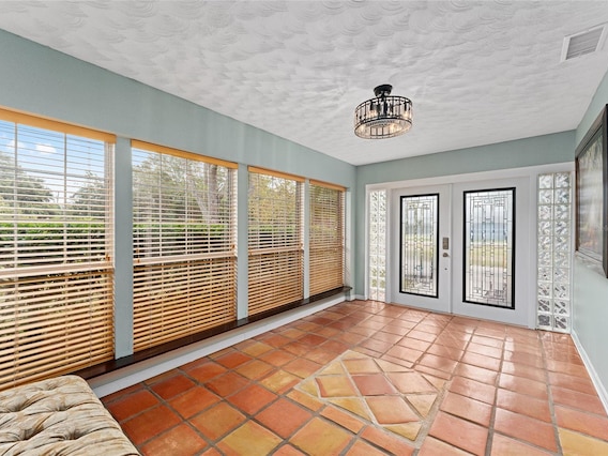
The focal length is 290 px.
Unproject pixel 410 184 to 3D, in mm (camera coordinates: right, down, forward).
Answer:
(1717, -705, 4860)

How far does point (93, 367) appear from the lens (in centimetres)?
217

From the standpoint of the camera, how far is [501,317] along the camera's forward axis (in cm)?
419

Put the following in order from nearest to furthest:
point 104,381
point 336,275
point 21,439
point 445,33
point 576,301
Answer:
point 21,439 → point 445,33 → point 104,381 → point 576,301 → point 336,275

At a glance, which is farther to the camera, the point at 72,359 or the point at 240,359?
the point at 240,359

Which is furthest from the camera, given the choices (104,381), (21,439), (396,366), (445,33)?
(396,366)

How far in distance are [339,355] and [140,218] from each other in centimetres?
234

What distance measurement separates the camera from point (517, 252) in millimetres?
4076

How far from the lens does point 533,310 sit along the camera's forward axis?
12.9 ft

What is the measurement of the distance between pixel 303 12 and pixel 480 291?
14.1 ft

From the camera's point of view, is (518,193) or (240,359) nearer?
(240,359)

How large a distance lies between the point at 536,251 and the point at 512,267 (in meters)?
0.35

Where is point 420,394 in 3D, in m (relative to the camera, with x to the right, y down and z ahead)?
(0.92, 1.33, 2.39)

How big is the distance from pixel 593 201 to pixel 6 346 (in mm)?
4520

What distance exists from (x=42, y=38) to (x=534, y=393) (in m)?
4.42

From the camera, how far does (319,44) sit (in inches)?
75.9

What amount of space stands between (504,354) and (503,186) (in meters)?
2.25

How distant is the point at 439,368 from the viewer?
9.26ft

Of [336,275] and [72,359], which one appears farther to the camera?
[336,275]

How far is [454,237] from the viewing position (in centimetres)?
454

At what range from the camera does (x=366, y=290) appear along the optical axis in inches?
211

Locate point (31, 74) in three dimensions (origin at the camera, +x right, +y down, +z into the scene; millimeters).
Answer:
(-1819, -1024, 1860)

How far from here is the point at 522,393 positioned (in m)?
2.44
